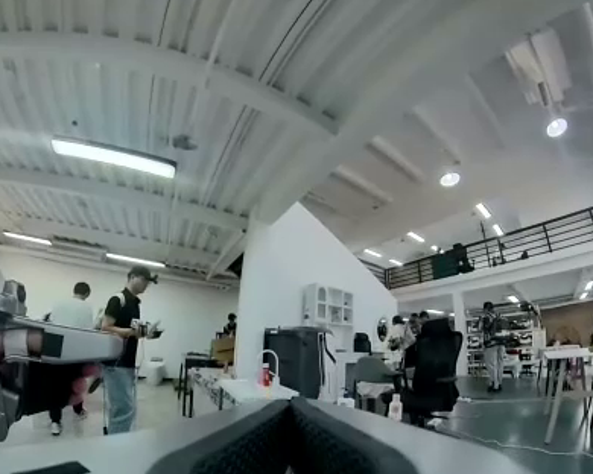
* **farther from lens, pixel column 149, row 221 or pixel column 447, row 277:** pixel column 447, row 277
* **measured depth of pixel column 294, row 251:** 3.90 meters
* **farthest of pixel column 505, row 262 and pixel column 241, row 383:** pixel column 505, row 262
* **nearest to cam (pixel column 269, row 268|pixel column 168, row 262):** pixel column 269, row 268
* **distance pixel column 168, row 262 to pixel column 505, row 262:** 8.17 meters
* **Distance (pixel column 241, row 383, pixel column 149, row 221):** 2.84 meters
